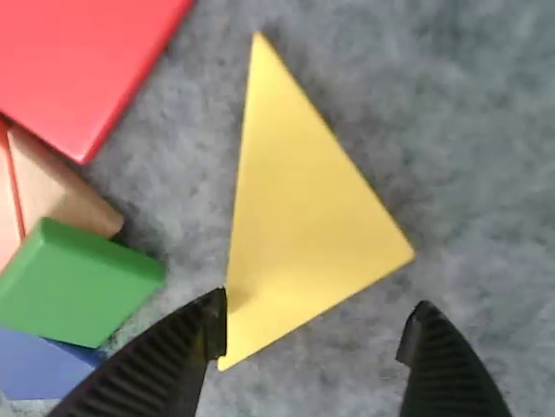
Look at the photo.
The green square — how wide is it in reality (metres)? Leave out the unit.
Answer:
0.037
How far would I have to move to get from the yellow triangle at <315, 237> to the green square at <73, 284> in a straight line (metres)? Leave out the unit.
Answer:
0.067
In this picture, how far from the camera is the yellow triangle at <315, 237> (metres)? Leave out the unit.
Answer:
0.121
